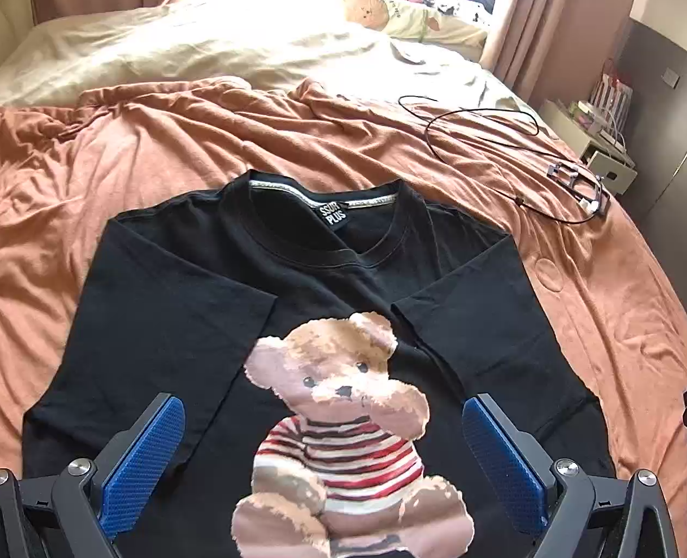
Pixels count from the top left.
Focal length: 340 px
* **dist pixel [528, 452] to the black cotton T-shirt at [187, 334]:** 26.7 cm
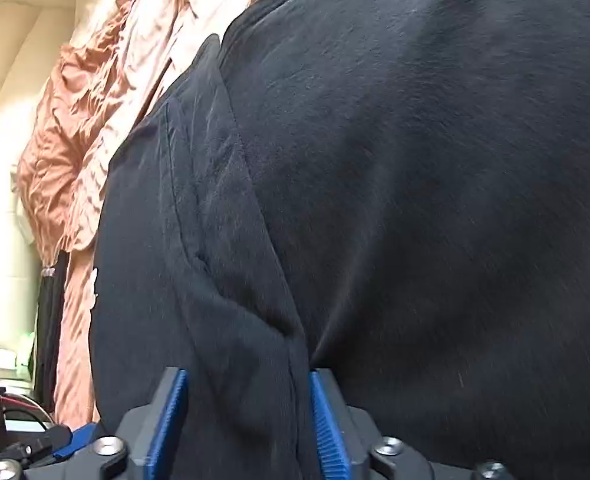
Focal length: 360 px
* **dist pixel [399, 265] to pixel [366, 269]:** 1.3 cm
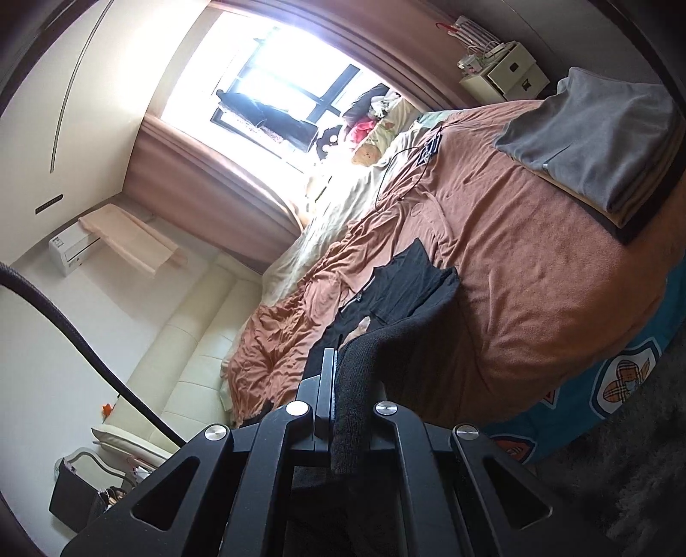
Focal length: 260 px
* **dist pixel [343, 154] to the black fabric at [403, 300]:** 185.7 cm
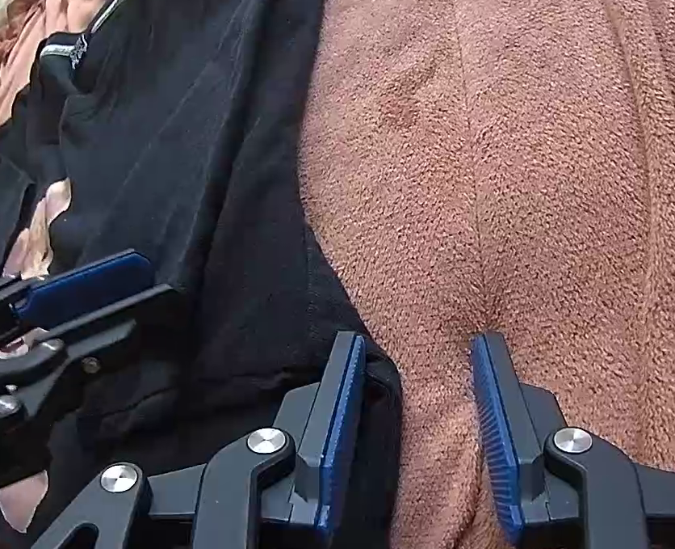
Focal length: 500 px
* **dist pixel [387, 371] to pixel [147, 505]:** 7.3 cm
